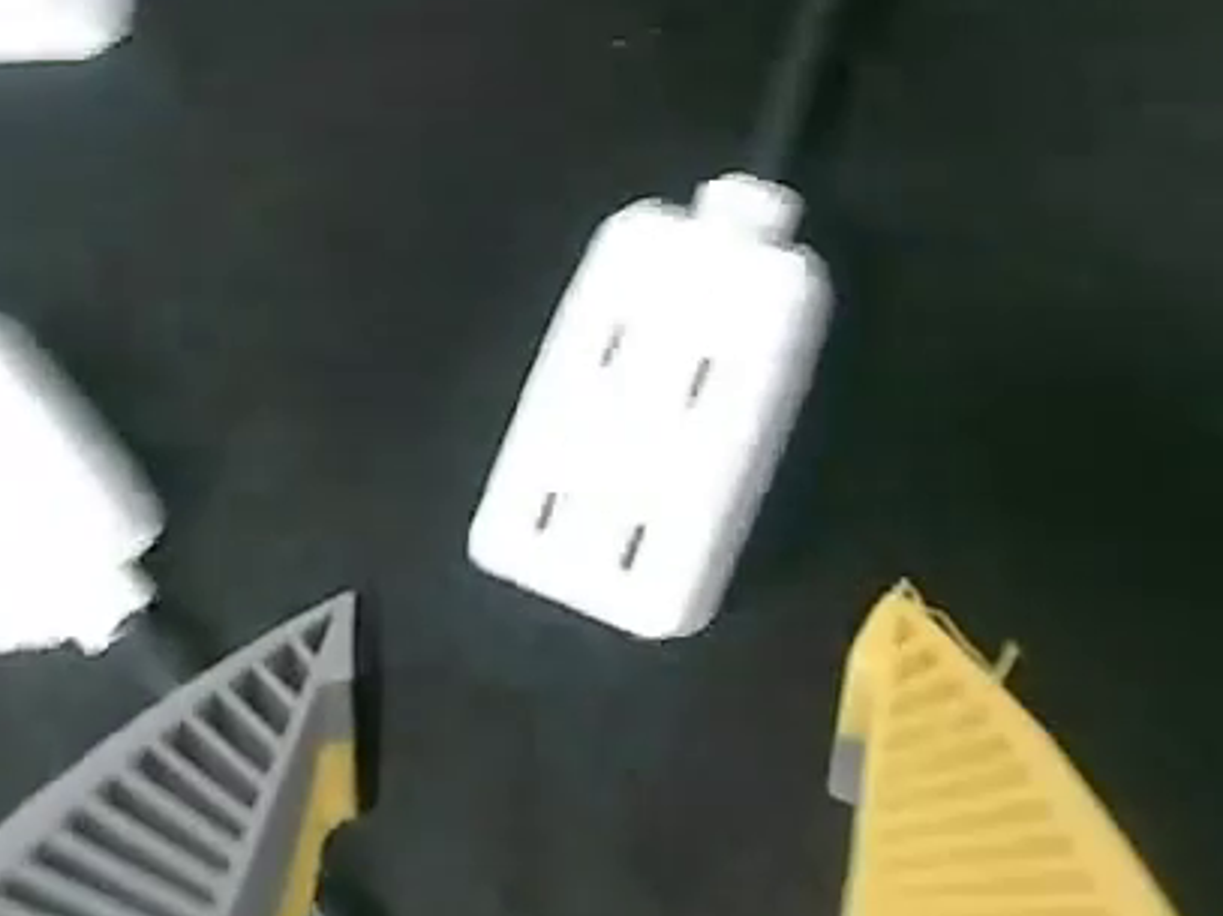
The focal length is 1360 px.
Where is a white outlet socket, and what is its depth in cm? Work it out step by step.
Pixel: (662, 412)
Endpoints: (574, 608), (755, 179)
Size in pixels = sqrt((755 - 574)**2 + (608 - 179)**2) = 466 px
Actual size ~ 5.3 cm
Depth = focal length * actual size / size in pixels = 1360 * 5.3 / 466 = 15.5 cm
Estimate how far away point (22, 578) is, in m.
0.212
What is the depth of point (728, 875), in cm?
18.1
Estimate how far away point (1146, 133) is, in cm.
16.8
